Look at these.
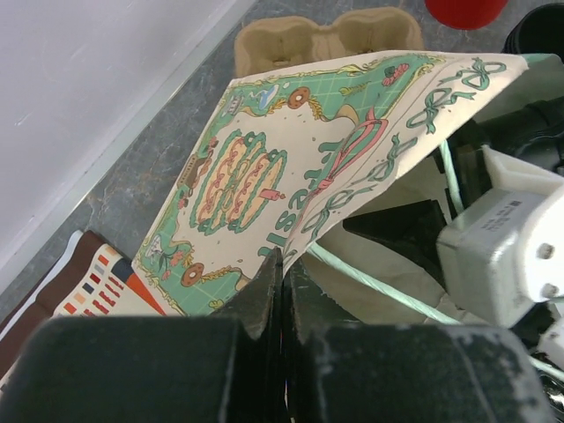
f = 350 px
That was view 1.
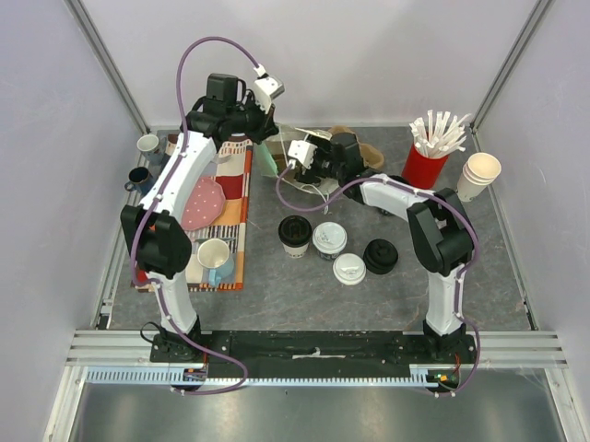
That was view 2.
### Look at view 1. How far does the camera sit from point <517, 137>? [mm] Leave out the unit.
178

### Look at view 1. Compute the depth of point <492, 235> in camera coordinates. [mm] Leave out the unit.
127

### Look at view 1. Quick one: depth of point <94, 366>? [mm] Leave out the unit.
31

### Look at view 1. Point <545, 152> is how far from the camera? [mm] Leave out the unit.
173

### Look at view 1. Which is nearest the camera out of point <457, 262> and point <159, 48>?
point <457, 262>

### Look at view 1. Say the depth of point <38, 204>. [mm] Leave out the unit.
415

